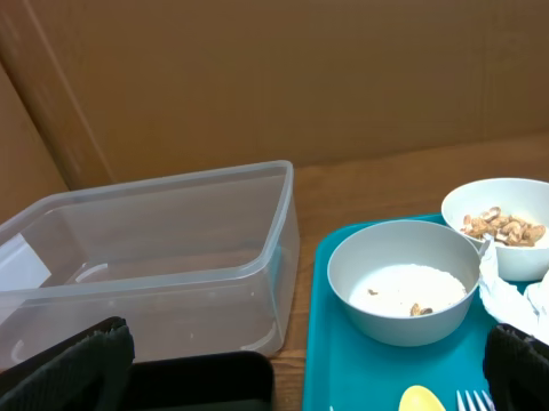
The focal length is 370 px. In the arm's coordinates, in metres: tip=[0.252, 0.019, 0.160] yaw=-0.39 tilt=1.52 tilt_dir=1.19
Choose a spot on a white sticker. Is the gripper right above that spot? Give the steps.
White sticker: at (6, 265)
Going straight down, the gripper lands: below the image
Error right in the image ≈ -0.341 m
Error up in the image ≈ 0.239 m
Image right, in the arm's axes = (cos(yaw), sin(yaw)) = (cos(-0.39), sin(-0.39)) = (0.925, -0.380)
Image up, in the arm's axes = (-sin(yaw), cos(yaw)) = (0.380, 0.925)
Move = error right × image right + error up × image up = -0.341 × (0.925, -0.380) + 0.239 × (0.380, 0.925) = (-0.225, 0.351) m
Target = tip + move = (0.252, 0.019) + (-0.225, 0.351) = (0.027, 0.370) m
Length of the move = √((-0.225)² + 0.351²) = 0.417 m
Lined up (within 0.02 m)? 0.417 ≥ 0.02, so no
